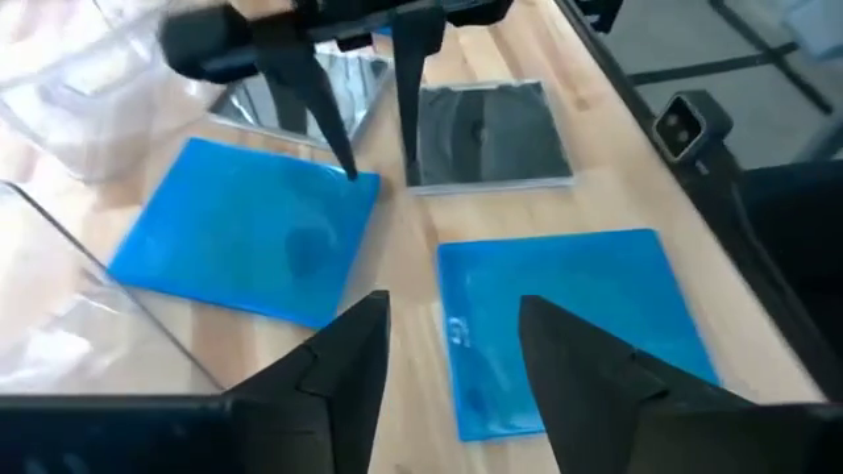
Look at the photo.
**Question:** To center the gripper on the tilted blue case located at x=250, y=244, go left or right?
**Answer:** From what I can see, left.

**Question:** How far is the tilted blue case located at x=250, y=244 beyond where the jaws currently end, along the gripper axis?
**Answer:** That'd be 20.8 centimeters.

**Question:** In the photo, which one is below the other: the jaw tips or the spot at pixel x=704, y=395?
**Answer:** In the photo, the spot at pixel x=704, y=395 is below the jaw tips.

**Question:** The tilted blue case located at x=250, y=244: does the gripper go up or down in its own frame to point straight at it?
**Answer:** Shift down.

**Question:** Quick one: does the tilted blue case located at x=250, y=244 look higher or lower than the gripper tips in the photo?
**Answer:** The tilted blue case located at x=250, y=244 is higher in the photo.

